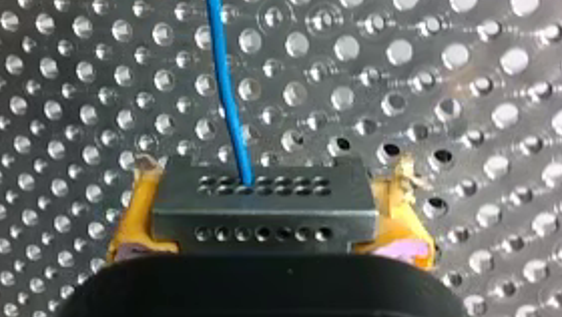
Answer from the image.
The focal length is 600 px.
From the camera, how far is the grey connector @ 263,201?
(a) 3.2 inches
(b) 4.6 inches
b
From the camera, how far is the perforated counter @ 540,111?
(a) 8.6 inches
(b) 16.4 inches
a
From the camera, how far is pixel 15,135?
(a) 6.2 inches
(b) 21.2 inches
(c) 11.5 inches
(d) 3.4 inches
c
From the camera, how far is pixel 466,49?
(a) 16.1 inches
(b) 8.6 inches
b
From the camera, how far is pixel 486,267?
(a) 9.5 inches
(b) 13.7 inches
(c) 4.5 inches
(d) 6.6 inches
a
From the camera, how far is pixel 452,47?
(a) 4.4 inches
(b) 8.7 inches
b
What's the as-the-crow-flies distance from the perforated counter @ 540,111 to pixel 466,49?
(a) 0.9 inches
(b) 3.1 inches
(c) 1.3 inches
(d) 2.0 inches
c
